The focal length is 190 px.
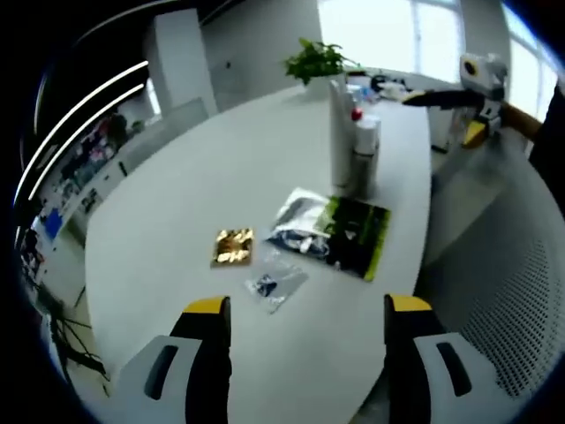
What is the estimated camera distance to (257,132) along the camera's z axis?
566mm

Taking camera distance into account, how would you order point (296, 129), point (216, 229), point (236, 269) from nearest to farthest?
1. point (236, 269)
2. point (216, 229)
3. point (296, 129)

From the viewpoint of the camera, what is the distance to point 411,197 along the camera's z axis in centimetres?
27.6

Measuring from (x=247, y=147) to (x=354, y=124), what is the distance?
360 mm

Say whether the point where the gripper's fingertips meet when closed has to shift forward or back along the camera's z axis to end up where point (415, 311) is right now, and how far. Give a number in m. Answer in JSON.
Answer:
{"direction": "back", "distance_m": 0.049}

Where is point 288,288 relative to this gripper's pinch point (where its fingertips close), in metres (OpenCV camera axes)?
(-0.012, 0.031, 0.081)

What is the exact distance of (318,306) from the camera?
0.610 feet

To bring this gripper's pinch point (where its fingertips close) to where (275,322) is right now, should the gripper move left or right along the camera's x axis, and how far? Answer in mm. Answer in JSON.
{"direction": "left", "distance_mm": 24}

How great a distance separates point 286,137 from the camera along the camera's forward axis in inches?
19.63

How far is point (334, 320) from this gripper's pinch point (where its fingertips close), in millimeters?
83

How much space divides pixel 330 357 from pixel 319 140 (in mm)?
462

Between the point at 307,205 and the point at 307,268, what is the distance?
0.353 feet

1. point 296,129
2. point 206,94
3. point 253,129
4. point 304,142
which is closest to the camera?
point 304,142

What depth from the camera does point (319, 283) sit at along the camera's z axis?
204 mm

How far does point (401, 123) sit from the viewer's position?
0.521m

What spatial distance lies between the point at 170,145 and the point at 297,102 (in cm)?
69.8

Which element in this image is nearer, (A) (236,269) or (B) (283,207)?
(A) (236,269)

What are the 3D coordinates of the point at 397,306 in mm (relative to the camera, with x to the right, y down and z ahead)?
(51, 47, 82)

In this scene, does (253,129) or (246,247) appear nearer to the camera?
(246,247)

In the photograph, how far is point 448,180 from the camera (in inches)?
10.55

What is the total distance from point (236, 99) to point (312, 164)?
3.133m

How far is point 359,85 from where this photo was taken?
2.455 feet

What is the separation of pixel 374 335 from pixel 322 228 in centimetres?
15.3

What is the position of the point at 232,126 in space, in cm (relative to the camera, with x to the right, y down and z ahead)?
(-28.6, -37.9, 68.2)

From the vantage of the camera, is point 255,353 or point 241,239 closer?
point 255,353

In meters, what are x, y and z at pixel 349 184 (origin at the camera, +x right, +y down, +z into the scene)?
(0.070, -0.048, 0.265)

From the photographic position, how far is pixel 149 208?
369 millimetres
